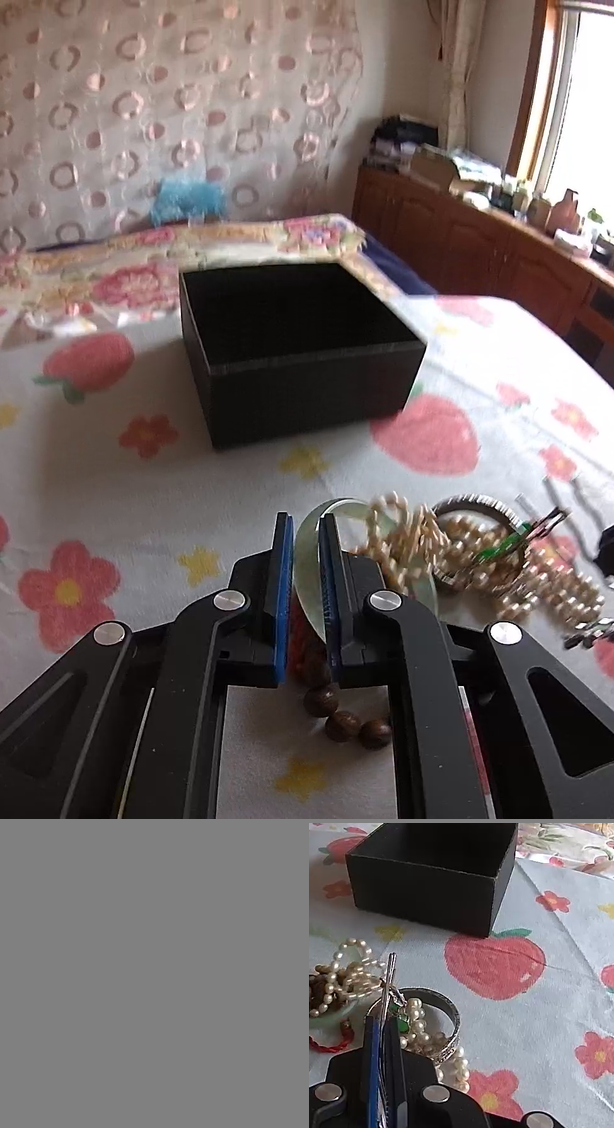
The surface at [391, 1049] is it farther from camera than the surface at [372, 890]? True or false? false
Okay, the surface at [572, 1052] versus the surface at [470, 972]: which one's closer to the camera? the surface at [572, 1052]
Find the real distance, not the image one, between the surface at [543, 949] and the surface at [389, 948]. about 12.6 cm
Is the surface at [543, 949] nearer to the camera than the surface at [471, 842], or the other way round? the surface at [543, 949]
